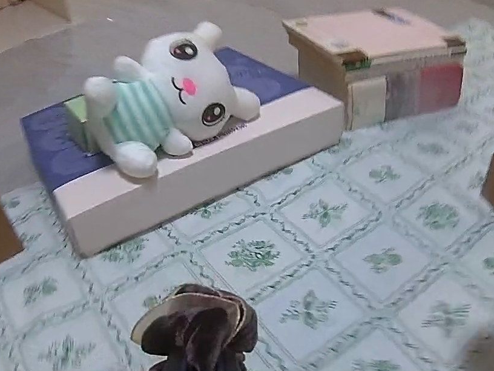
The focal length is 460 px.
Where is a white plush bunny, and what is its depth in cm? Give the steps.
Position in the image: (174, 97)
Edges: (94, 139), (223, 66)
Apparent span = √((223 − 94)² + (139 − 66)²) = 148 px
Real span ≈ 15.4 cm
Distance from the camera = focal length × real span ÷ apparent span = 460 × 15.4 ÷ 148 = 47.9 cm
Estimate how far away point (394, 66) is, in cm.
54.4
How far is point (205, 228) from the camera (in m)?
0.475
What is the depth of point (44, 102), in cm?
74.4
